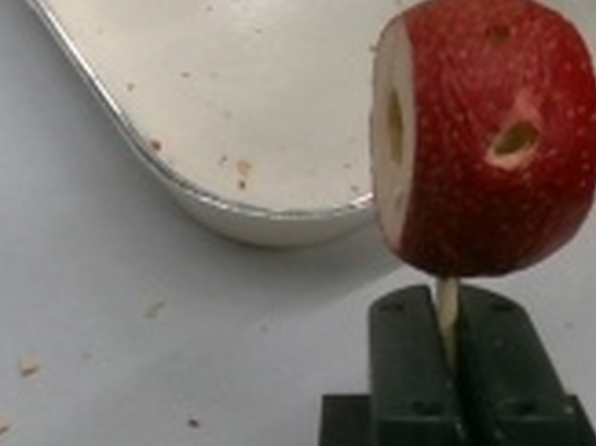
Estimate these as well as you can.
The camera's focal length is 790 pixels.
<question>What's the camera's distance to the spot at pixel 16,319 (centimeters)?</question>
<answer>13.7 cm</answer>
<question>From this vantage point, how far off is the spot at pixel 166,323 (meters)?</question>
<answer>0.140 m</answer>
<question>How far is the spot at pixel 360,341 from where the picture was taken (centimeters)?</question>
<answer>14.1 cm</answer>
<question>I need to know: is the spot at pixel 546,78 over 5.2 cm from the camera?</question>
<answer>yes</answer>
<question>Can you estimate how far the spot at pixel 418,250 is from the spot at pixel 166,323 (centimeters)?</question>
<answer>7.2 cm</answer>
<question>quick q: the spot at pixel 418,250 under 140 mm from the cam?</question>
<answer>yes</answer>
